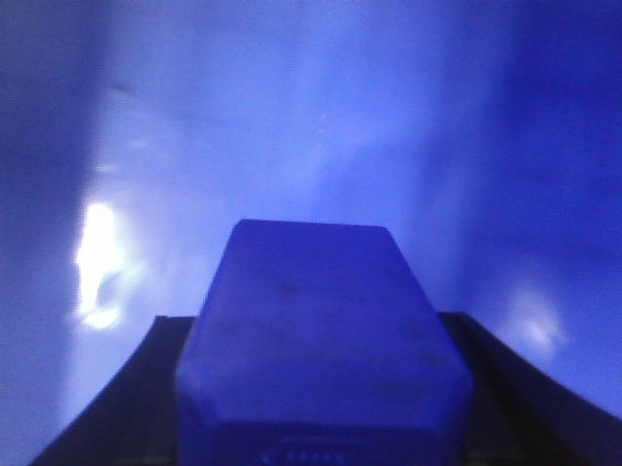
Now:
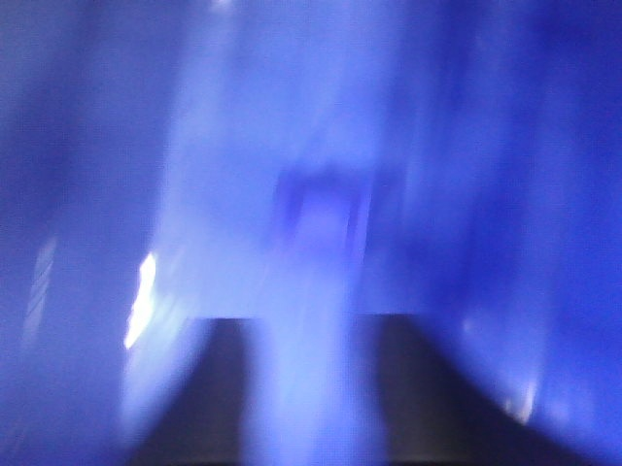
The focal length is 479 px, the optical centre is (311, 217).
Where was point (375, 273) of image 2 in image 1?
hidden
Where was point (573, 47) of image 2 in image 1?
out of view
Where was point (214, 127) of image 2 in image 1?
[153, 153]
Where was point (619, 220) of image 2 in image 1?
out of view
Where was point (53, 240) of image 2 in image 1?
out of view
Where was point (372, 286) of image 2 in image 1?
hidden
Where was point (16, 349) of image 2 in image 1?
out of view
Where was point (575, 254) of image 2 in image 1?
out of view
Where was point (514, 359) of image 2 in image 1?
out of view
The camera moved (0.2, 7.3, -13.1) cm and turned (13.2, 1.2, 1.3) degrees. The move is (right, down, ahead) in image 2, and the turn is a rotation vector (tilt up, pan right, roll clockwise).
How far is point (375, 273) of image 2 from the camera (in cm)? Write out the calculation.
Same point in image 1: hidden, so can't triangulate
Estimated depth ≈ 29.6 cm
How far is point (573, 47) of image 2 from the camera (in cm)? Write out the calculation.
Same point in image 1: out of view, so can't triangulate
Estimated depth ≈ 32.4 cm
